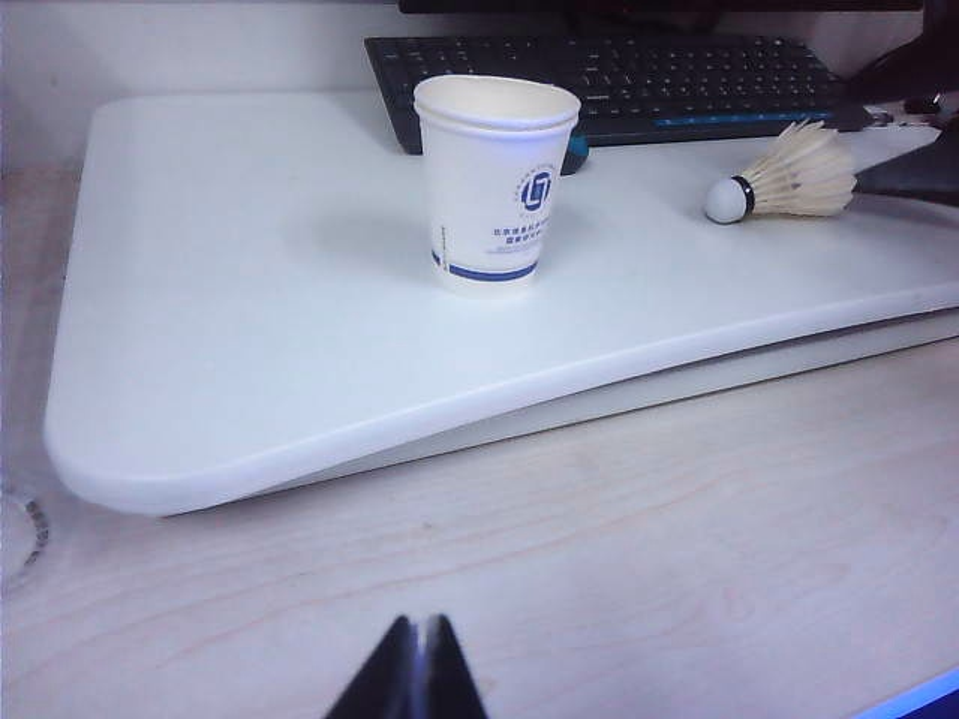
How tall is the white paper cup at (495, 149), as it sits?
It stands 3.5 inches high.

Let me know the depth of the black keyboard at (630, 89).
Around 21.6 inches.

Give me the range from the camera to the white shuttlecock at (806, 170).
The camera is 16.7 inches from the white shuttlecock at (806, 170).

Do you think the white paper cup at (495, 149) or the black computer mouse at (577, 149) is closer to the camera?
The white paper cup is the nearer one.

